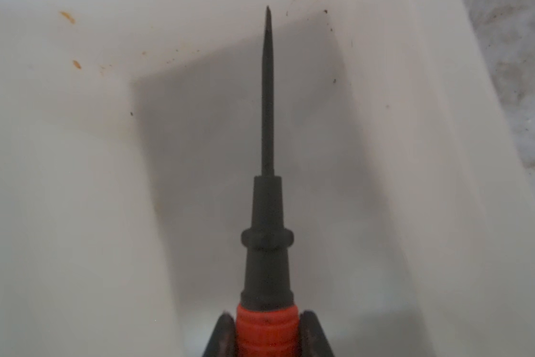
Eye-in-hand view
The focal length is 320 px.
The end effector reaches the white bin at column 36, row 147 with its fingertips after moving 6 centimetres left, 5 centimetres up and 2 centimetres forward.
The end effector reaches the screwdriver at column 267, row 247 with its fingertips after moving 0 centimetres right, 3 centimetres up and 0 centimetres forward.
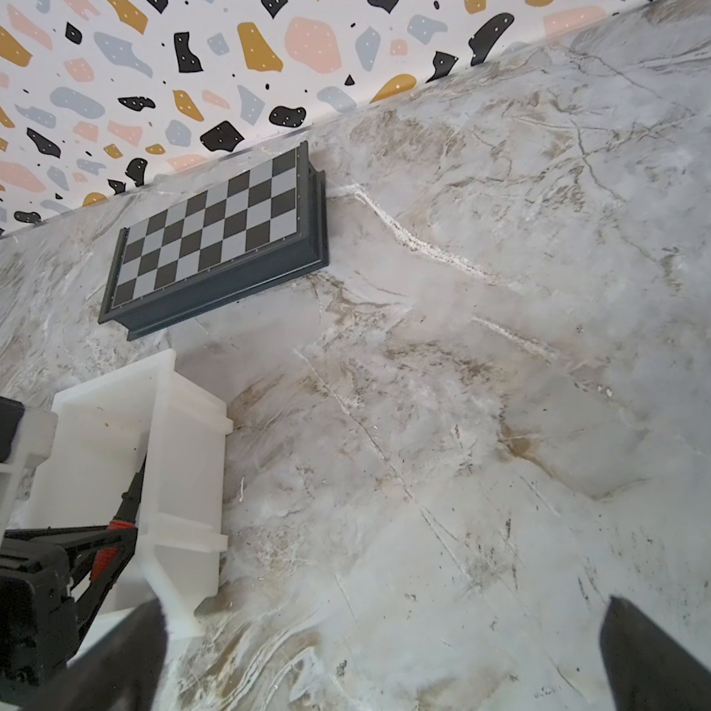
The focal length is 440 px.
The end effector reaches the black-and-grey chessboard at column 217, row 234 with its fingertips after moving 16 centimetres left, 1 centimetre up and 39 centimetres forward.
